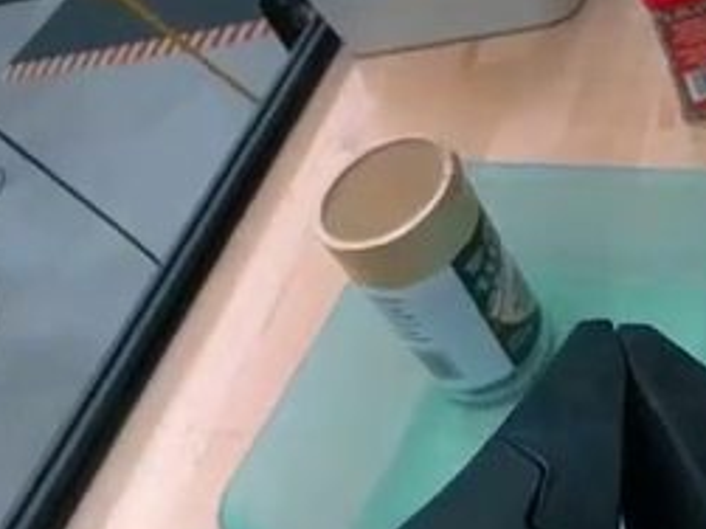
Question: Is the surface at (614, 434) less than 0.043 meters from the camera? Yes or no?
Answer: No.

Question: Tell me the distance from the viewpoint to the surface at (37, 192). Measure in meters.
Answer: 2.637 meters.

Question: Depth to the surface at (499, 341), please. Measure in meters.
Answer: 0.367 meters.

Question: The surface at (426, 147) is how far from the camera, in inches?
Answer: 13.7 inches.

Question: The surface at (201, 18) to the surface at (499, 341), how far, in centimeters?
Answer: 267.4 centimeters.

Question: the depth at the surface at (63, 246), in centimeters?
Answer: 238.2 centimeters.

